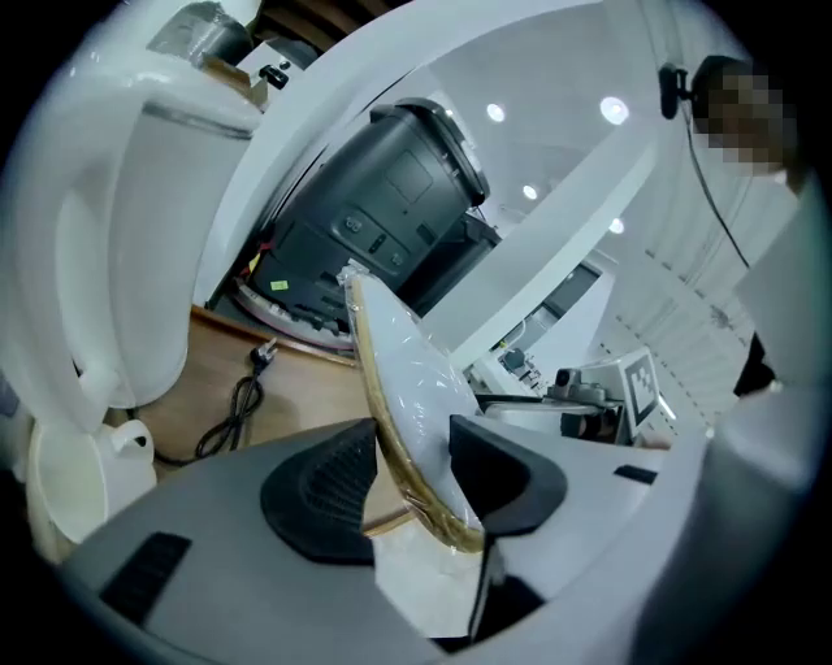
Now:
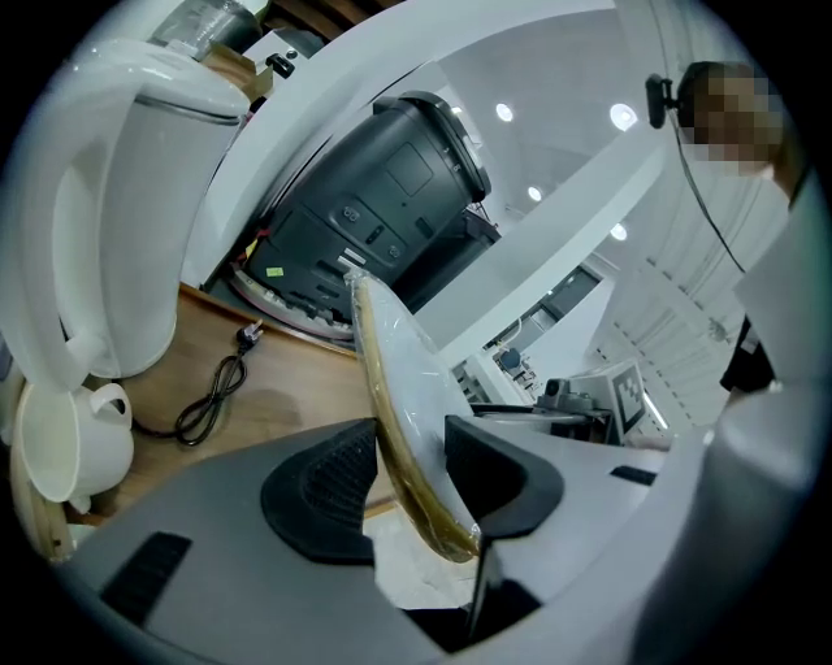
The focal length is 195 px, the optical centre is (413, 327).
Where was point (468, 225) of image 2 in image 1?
[468, 228]
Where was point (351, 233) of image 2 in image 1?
[354, 243]
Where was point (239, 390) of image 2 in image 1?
[257, 411]
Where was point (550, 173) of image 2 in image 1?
[544, 171]
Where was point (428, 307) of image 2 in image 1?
[433, 312]
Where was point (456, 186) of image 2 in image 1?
[456, 191]
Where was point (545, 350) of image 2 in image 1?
[548, 347]
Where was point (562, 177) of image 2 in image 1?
[558, 175]
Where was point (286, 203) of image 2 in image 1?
[287, 215]
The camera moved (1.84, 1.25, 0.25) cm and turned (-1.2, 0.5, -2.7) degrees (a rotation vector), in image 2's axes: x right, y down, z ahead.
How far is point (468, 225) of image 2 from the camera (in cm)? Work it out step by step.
Same point in image 1: (468, 228)
Lens distortion: too large to triangulate
Estimated depth ≈ 101.3 cm
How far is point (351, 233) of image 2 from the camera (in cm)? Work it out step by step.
Same point in image 1: (354, 243)
Lens distortion: too large to triangulate
Estimated depth ≈ 63.6 cm
